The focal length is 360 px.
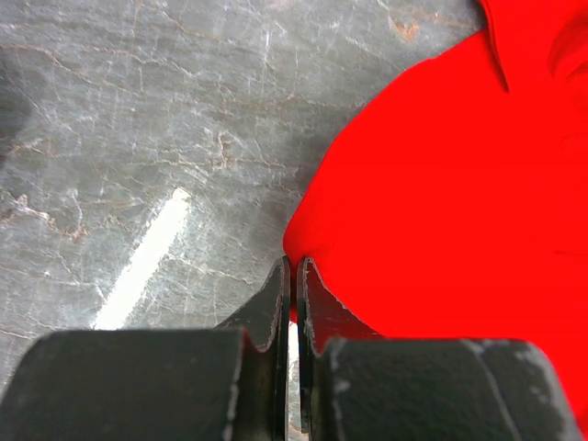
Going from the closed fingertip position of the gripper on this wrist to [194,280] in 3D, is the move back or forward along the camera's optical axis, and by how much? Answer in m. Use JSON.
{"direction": "forward", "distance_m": 0.062}

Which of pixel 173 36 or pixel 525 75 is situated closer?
pixel 173 36

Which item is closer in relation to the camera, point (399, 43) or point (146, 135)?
point (146, 135)

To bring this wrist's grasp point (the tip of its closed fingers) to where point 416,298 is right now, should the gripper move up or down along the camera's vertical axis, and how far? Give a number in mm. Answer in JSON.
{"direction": "down", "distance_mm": 31}

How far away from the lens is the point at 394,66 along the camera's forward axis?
0.228 metres

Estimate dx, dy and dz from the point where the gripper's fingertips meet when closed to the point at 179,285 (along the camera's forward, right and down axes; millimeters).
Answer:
(60, -68, 19)

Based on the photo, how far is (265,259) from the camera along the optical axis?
21.8 centimetres

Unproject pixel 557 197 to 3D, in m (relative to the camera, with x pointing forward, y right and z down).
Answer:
(0.248, 0.179, -0.016)

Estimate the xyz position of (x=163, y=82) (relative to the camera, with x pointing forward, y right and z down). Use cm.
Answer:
(20.3, -7.7, -7.9)

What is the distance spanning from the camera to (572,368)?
0.250 meters

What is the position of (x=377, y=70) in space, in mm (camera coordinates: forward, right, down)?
(226, 49, -95)

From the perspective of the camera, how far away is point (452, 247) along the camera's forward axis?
0.768 ft

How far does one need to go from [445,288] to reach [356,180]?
9.2 cm

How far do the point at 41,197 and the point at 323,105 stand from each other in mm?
168

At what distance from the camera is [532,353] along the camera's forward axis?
0.109ft

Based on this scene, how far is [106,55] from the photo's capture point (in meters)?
0.197

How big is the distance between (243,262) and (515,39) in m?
0.228

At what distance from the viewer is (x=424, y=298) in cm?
23.2

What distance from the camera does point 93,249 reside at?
200mm

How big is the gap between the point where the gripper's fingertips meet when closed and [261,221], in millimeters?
73

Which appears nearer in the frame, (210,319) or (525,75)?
(210,319)

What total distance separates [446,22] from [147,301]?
0.257 metres

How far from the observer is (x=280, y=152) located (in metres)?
0.217

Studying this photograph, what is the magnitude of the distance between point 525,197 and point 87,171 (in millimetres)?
275

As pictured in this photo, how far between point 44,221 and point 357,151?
0.182 meters
